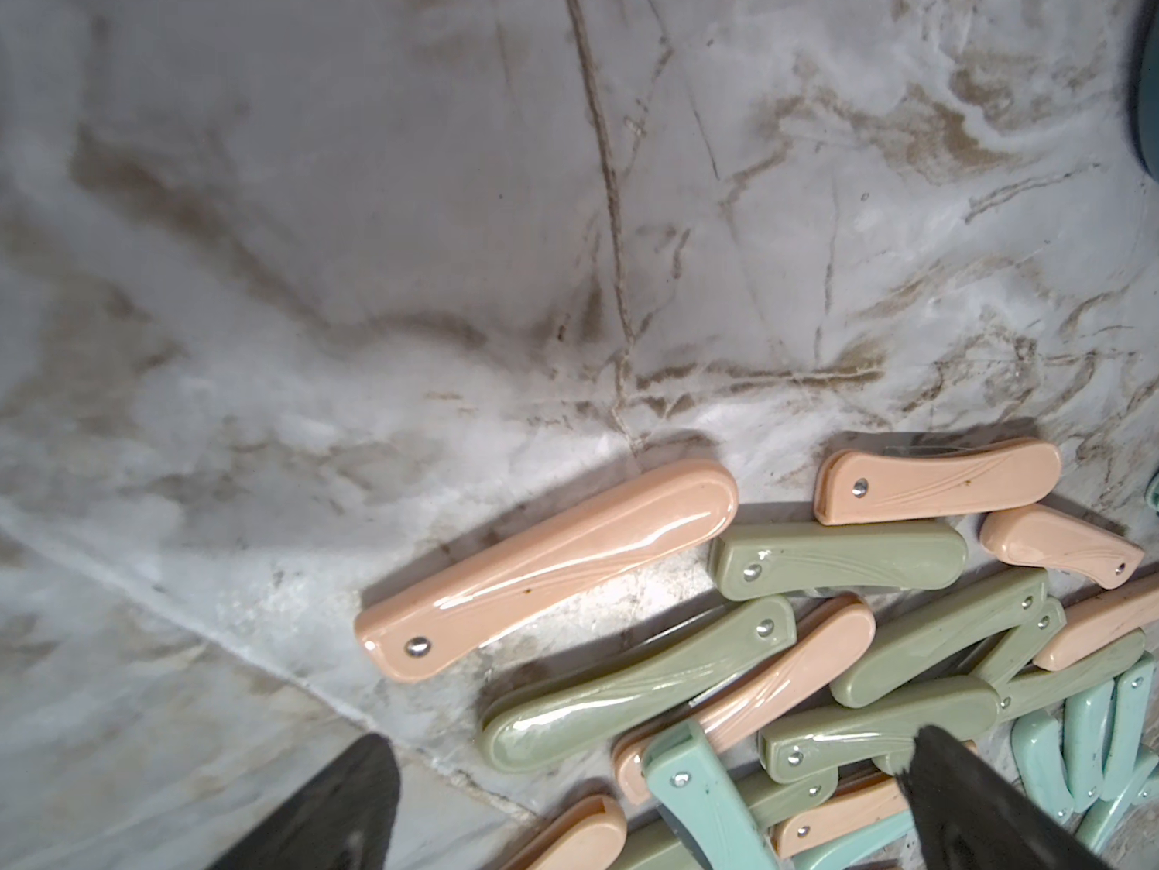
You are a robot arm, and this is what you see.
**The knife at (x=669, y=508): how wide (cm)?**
About 1.9 cm

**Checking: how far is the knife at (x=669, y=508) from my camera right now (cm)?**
About 13.5 cm

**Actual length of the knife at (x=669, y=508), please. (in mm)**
About 96 mm

